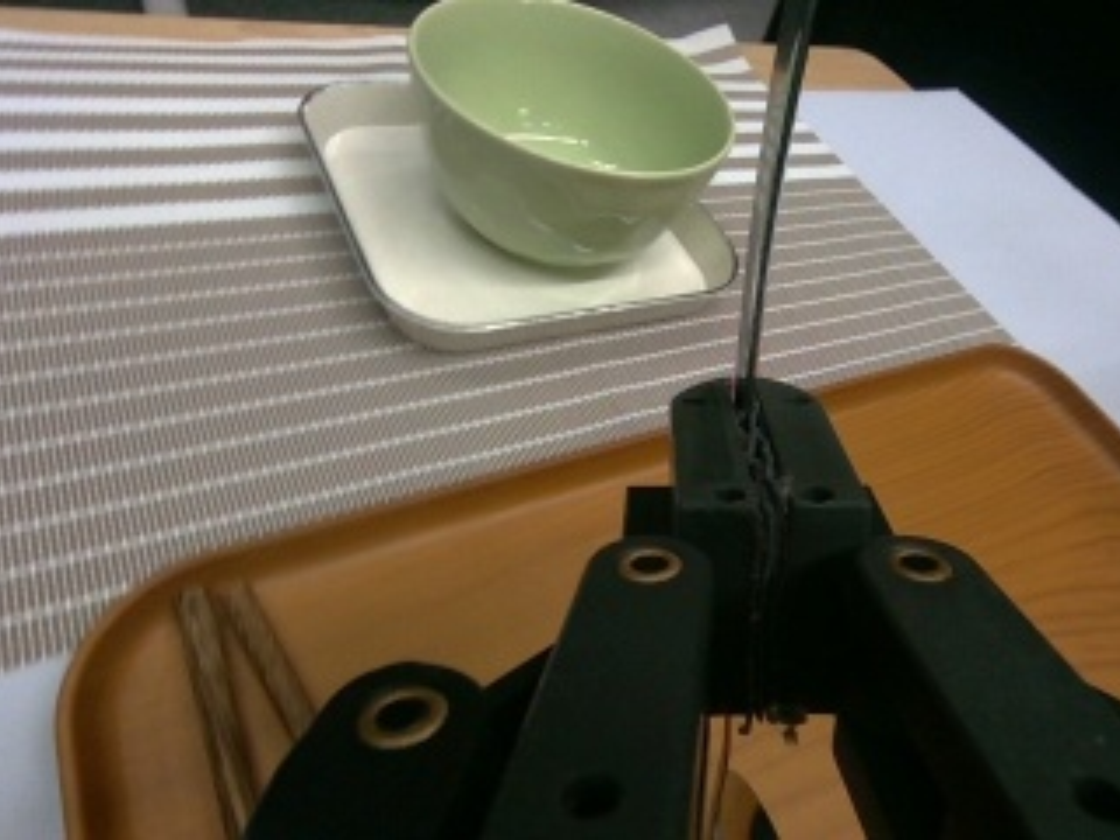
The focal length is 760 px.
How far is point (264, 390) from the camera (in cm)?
23.2
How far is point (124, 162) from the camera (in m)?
0.275
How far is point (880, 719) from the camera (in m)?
0.073
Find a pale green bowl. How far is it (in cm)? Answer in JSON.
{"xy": [579, 117], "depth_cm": 33.1}
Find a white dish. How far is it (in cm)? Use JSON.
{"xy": [470, 299], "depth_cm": 28.1}
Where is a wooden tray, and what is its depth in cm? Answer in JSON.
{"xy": [435, 582], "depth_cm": 20.7}
